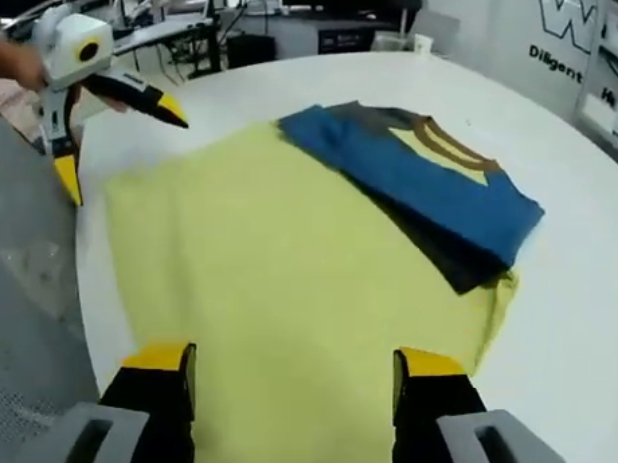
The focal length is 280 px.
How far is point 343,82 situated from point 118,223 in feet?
1.592

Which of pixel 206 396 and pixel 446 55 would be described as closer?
pixel 206 396

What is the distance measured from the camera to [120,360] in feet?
0.484

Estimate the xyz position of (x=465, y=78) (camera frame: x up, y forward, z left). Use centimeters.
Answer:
(46.4, 69.5, -50.0)

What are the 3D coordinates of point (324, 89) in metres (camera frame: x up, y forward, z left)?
(0.264, 0.483, -0.033)

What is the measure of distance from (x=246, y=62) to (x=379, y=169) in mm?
2635

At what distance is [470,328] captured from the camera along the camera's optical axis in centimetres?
17.7

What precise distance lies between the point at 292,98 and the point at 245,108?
8.3cm

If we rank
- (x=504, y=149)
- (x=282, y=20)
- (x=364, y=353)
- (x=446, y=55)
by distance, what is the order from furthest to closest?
(x=282, y=20) > (x=446, y=55) > (x=504, y=149) > (x=364, y=353)

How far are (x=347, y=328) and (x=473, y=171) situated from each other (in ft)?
0.873

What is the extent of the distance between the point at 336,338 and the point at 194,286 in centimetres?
10.7

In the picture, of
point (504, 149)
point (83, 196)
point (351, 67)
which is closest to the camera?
point (83, 196)

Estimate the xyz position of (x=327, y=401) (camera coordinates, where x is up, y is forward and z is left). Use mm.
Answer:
(-100, 145, -12)

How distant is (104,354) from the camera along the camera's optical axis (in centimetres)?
14.8

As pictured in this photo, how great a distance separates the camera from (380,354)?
0.166m

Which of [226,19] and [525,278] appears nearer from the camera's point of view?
[525,278]

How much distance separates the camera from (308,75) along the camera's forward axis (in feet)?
1.775

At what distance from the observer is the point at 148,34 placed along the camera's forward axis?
528mm

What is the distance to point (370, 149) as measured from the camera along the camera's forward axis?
318 millimetres

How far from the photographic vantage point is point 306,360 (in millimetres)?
163

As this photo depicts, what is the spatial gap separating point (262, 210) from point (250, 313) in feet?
0.333

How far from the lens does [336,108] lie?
395 mm
